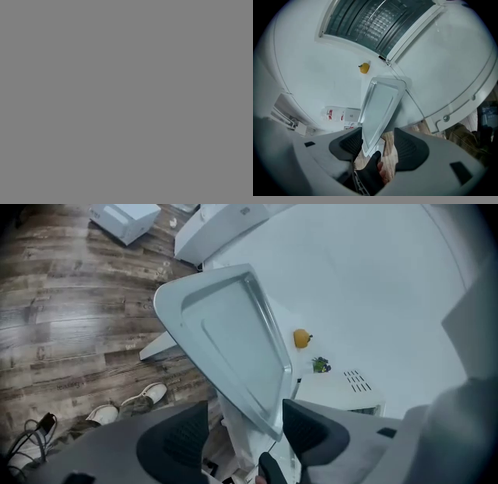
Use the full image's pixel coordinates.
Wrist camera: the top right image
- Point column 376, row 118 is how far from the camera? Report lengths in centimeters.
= 20.8
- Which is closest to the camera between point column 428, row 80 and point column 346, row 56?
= point column 428, row 80
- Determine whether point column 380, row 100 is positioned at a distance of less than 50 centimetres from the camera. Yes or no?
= Yes.
